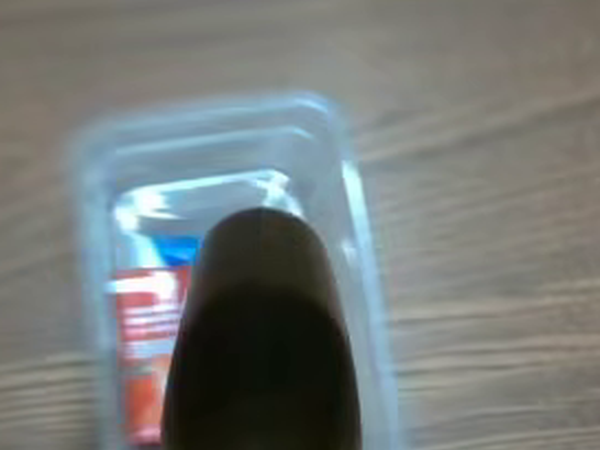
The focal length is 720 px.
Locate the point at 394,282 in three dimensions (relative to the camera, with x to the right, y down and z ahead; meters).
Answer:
(0.057, 0.036, 0.441)

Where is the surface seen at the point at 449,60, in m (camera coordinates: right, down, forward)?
(0.094, -0.104, 0.473)

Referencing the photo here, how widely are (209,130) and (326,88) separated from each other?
78 mm

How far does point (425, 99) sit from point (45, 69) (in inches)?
9.28

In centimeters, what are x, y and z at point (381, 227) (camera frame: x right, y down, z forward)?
(4.9, 0.2, 44.6)

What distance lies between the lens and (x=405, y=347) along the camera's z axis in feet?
1.42

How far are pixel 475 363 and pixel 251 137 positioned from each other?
195 millimetres

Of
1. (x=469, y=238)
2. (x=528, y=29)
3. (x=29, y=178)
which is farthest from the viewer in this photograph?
(x=528, y=29)

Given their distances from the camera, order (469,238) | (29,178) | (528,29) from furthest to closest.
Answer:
(528,29), (469,238), (29,178)

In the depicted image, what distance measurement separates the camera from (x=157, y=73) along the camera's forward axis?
0.44 meters

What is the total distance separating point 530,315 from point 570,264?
0.04m

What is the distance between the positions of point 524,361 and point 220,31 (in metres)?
0.28

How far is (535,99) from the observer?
47.6 cm

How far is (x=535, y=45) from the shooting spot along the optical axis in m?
0.48

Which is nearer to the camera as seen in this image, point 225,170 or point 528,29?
point 225,170

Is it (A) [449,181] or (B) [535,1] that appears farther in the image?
(B) [535,1]

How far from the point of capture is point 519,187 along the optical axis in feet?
1.52

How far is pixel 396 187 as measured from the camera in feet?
1.48

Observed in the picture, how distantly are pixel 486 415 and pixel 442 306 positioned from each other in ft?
0.24

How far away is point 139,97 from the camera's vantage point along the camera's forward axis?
0.44 meters

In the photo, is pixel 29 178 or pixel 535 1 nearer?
pixel 29 178

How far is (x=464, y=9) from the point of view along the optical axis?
0.48 meters

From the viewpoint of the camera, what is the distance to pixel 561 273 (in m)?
0.46
